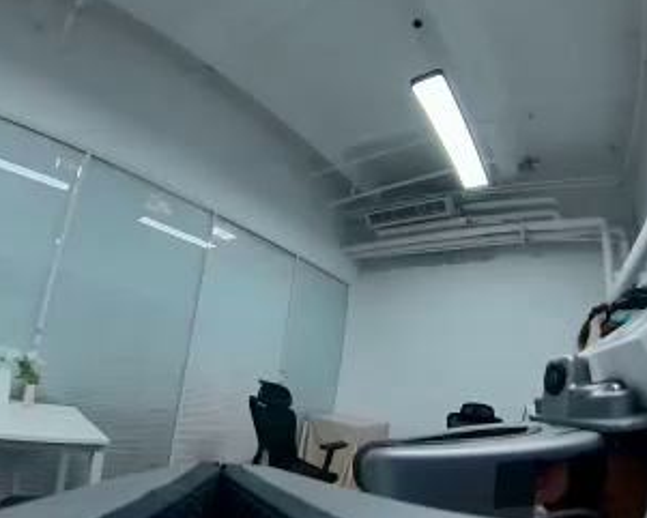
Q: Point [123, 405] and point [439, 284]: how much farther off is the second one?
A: 207 cm.
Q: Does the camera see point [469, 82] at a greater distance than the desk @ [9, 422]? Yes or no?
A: Yes.
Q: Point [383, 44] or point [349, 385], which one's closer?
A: Point [383, 44].
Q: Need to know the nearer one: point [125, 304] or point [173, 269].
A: Point [125, 304].
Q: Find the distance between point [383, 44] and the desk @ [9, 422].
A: 295 cm.
